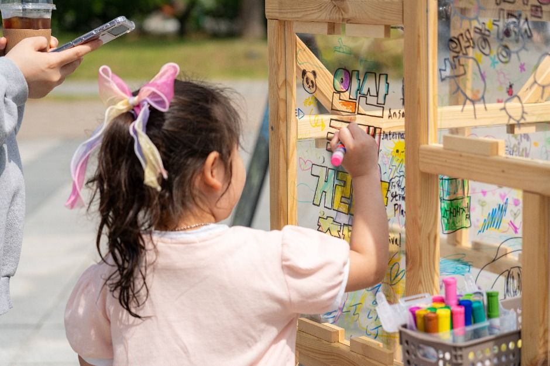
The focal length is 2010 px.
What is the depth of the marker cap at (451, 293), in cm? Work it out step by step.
Edges: (449, 276), (452, 306)
True span ≈ 4.6 cm
Apparent span = sqrt((452 - 449)^2 + (306 - 276)^2) = 30 px
Depth = focal length * true span / apparent span = 2010 * 4.6 / 30 = 308.2 cm
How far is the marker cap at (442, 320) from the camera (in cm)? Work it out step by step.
Edges: (443, 308), (445, 332)
True span ≈ 3.6 cm
Apparent span = sqrt((445 - 443)^2 + (332 - 308)^2) = 24 px
Depth = focal length * true span / apparent span = 2010 * 3.6 / 24 = 301.5 cm
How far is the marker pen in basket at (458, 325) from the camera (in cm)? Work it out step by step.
Edges: (457, 305), (459, 341)
True span ≈ 5.5 cm
Apparent span = sqrt((459 - 457)^2 + (341 - 305)^2) = 36 px
Depth = focal length * true span / apparent span = 2010 * 5.5 / 36 = 307.1 cm
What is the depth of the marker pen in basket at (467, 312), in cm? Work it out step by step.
Edges: (465, 299), (466, 326)
True span ≈ 4.1 cm
Apparent span = sqrt((466 - 465)^2 + (326 - 299)^2) = 27 px
Depth = focal length * true span / apparent span = 2010 * 4.1 / 27 = 305.2 cm
